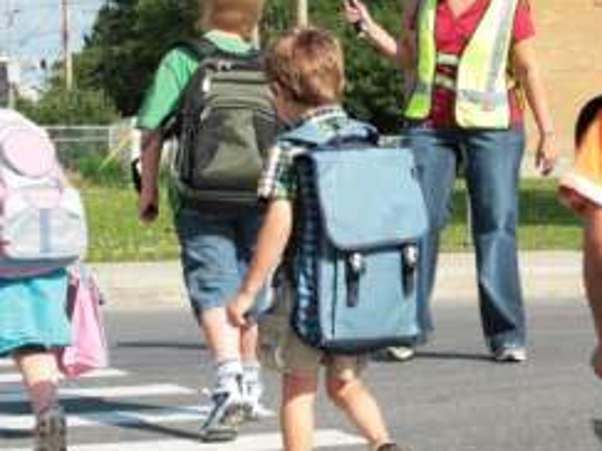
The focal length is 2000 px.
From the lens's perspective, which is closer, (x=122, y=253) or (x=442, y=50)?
(x=442, y=50)

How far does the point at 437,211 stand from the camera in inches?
379

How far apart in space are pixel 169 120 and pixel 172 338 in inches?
200

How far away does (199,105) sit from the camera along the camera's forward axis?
736 centimetres

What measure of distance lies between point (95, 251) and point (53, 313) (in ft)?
43.0

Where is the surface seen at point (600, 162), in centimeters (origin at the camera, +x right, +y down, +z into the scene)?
(53, -11, 350)

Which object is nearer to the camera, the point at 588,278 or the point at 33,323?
the point at 588,278

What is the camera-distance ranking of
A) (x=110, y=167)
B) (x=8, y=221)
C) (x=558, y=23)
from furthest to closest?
(x=110, y=167), (x=558, y=23), (x=8, y=221)

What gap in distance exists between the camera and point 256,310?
7.57 m

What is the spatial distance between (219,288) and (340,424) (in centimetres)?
106

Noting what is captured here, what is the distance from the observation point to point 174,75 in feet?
24.4

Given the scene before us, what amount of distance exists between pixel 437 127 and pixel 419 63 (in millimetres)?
325

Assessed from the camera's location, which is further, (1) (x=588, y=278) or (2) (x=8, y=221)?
(2) (x=8, y=221)

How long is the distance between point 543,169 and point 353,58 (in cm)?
5868

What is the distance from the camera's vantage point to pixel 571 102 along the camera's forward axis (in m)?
37.3

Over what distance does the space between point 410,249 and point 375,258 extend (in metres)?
0.11

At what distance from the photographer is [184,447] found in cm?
778

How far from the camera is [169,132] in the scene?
7537 millimetres

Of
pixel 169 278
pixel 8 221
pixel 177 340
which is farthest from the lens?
pixel 169 278

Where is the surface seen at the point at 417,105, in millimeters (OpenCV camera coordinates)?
(559, -577, 9604)

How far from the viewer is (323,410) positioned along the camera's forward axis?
8741 mm

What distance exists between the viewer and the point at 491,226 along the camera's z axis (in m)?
9.73

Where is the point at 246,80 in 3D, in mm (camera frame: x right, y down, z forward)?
(-200, -534, 7395)
